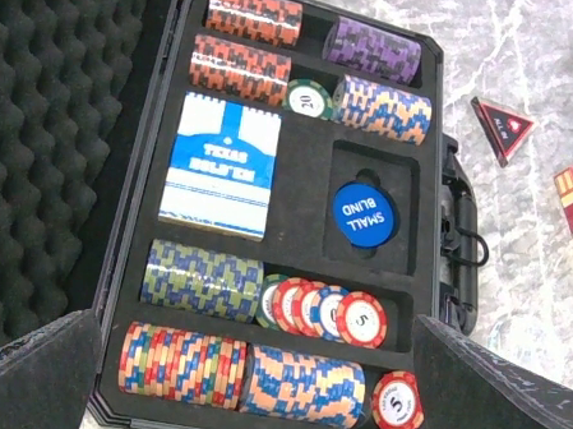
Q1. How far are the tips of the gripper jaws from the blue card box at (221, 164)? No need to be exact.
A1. 216 mm.

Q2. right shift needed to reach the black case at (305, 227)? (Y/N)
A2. Y.

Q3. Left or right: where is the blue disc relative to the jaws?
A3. Right.

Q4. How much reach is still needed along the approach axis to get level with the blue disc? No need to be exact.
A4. 196 mm.

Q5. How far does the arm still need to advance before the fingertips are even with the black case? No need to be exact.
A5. 163 mm.

